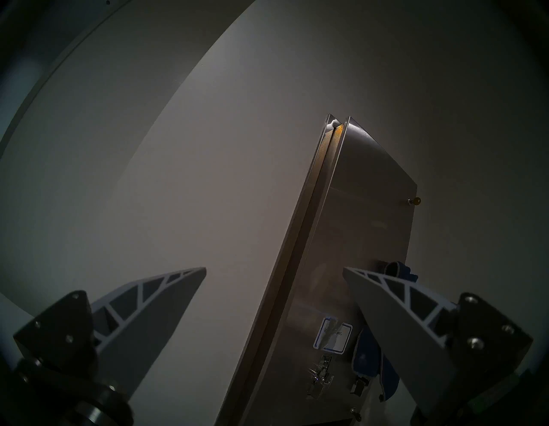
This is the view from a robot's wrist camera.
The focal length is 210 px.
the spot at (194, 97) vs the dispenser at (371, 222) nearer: spot at (194, 97)
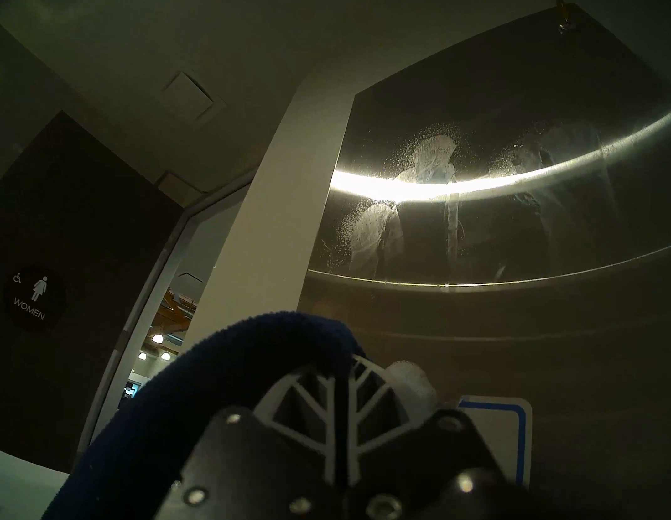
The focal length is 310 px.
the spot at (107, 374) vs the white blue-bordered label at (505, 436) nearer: white blue-bordered label at (505, 436)
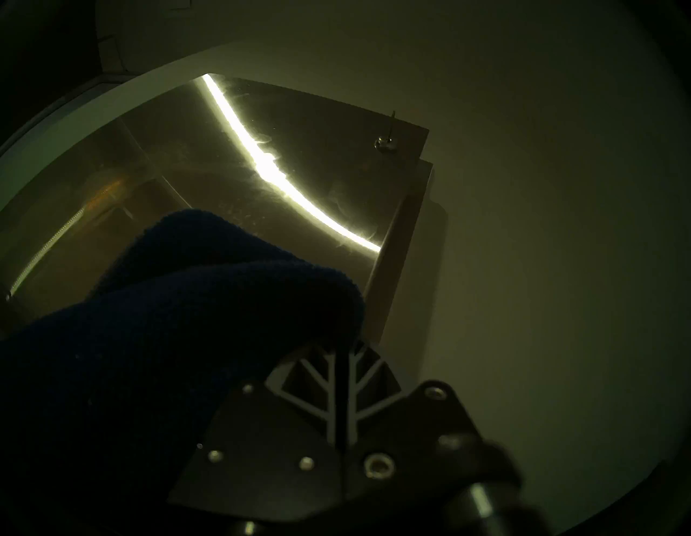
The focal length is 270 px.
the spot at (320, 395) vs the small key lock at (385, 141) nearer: spot at (320, 395)
